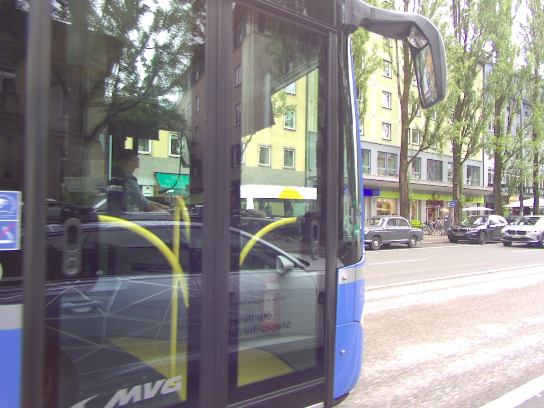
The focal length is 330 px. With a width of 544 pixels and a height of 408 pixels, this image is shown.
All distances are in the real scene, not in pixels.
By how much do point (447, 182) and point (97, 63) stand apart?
37.6 metres

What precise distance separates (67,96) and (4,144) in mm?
316

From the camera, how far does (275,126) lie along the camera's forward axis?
1.70 m

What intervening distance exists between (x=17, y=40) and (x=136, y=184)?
1.98 feet

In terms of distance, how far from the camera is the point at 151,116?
1.39 m

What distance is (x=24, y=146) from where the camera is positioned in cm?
114

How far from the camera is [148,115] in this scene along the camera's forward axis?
147 cm

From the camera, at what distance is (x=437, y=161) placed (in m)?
36.7

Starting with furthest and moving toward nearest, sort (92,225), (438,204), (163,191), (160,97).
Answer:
(438,204), (92,225), (163,191), (160,97)

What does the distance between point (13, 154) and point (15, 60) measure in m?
0.30

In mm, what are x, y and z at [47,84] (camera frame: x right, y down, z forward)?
(-781, -398, 1140)

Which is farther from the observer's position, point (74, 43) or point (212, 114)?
point (212, 114)

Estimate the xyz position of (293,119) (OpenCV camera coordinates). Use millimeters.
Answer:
(111, -423, 1749)

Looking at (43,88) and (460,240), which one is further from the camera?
(460,240)

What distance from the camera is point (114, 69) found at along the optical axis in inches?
50.2

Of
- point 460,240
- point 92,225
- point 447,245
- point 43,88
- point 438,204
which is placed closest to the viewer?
point 43,88

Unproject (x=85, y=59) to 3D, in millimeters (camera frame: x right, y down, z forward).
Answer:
(-806, -599, 1420)

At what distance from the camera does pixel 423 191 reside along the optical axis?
115ft

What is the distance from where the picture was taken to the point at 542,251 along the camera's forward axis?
46.0 feet

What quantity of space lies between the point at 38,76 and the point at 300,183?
1.22m

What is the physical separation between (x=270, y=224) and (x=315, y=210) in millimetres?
333

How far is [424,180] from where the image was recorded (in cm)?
3233
